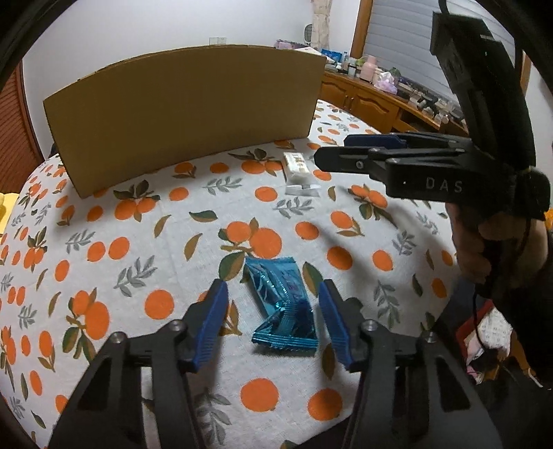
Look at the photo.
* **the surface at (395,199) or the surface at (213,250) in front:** the surface at (213,250)
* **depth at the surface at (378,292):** 5.5 inches
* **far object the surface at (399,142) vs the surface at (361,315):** the surface at (399,142)
